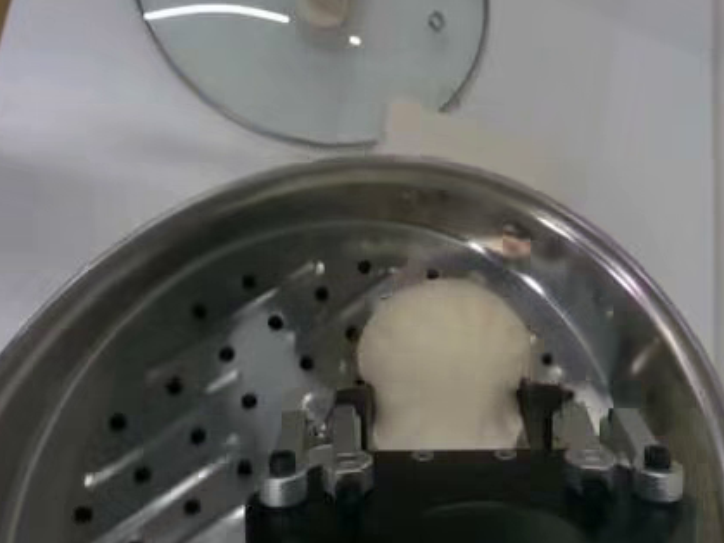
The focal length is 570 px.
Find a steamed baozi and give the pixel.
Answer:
[441,358]

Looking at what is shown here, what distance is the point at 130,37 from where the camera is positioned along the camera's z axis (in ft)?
1.41

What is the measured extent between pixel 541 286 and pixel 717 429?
0.309 feet

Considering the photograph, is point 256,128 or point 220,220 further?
point 256,128

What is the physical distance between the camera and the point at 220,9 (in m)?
0.44

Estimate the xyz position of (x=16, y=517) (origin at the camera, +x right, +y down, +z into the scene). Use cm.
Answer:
(-12.5, 9.0, 22.2)

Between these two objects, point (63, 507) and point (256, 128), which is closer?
point (63, 507)

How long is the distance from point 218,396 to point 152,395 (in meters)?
0.03

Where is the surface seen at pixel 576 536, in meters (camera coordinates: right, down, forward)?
(0.049, 0.061, 0.126)

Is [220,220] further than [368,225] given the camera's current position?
No

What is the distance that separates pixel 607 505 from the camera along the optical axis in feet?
0.45

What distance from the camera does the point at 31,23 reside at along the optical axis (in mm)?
420

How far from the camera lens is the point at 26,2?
1.384ft

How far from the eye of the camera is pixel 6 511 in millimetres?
218

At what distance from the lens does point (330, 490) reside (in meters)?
0.15

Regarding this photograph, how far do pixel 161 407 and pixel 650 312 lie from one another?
0.21 meters

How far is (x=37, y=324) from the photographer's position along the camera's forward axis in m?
0.21

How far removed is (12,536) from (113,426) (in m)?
0.05
